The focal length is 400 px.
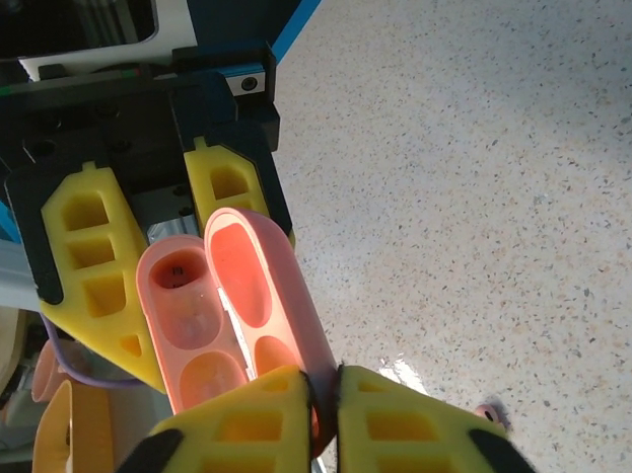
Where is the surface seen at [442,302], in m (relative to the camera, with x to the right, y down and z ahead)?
(0.100, 0.052, 0.313)

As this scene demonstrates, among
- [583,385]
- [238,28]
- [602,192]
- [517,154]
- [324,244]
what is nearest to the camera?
[583,385]

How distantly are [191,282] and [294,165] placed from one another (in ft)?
1.357

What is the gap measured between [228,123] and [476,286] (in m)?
0.240

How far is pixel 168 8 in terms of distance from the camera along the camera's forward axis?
12.2 centimetres

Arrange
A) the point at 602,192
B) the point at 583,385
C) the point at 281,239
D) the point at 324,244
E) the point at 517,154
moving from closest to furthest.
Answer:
the point at 281,239 → the point at 583,385 → the point at 602,192 → the point at 517,154 → the point at 324,244

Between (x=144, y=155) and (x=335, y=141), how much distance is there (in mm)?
350

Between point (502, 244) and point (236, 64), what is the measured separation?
236mm

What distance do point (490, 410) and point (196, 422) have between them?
0.251 meters

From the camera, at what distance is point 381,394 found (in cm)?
7.4

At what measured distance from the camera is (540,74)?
310 mm

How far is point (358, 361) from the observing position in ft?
1.159

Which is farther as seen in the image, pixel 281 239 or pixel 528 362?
pixel 528 362

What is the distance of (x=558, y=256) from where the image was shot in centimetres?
26.4

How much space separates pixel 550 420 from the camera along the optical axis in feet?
0.793

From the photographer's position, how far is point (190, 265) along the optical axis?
0.343 ft

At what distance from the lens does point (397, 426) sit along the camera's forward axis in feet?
0.229

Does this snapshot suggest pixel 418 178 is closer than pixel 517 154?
No

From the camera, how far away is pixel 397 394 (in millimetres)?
73

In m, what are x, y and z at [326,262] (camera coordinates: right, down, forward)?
(0.011, 0.028, 0.417)

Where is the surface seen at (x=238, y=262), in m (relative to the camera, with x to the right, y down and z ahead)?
(-0.018, 0.006, 0.095)

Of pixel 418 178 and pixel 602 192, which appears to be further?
pixel 418 178

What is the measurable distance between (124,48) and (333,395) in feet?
0.396
